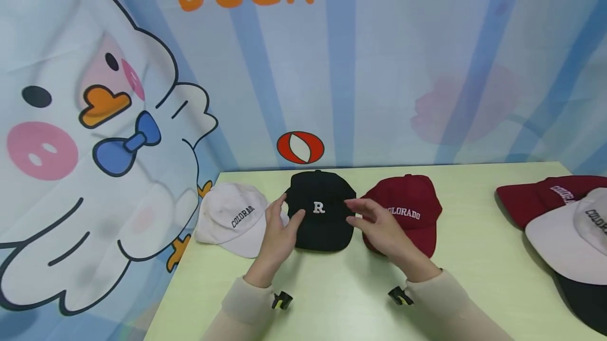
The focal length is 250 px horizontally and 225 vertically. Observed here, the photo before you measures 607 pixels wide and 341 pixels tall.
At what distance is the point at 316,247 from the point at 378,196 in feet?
0.66

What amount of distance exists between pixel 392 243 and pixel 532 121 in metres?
0.56

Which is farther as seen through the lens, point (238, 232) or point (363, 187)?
point (363, 187)

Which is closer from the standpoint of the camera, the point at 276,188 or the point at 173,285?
the point at 173,285

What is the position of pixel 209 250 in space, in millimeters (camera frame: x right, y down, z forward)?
(-232, 216, 601)

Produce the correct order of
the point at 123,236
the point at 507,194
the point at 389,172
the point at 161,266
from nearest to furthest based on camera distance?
the point at 123,236
the point at 161,266
the point at 507,194
the point at 389,172

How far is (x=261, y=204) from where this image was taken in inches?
25.81

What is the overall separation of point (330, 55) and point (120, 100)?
39.8 centimetres

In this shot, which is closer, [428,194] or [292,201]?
[428,194]

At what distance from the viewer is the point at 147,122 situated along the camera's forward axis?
1.549 ft

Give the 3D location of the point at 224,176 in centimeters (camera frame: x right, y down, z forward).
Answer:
(-26.2, 2.1, 80.0)

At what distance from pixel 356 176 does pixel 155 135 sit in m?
0.60

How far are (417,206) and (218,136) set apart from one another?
1.856 feet

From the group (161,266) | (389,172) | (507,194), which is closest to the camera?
(161,266)

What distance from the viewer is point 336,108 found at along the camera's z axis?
0.61m

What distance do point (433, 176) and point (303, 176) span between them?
365mm

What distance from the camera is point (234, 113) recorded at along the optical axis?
652mm

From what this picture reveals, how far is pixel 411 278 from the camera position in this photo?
394mm

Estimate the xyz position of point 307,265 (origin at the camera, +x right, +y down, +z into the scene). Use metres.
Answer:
(0.006, 0.238, 0.553)

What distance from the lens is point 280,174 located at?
793 millimetres

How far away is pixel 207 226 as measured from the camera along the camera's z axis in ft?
2.02

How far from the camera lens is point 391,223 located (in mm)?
418

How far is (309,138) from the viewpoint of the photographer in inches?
27.63
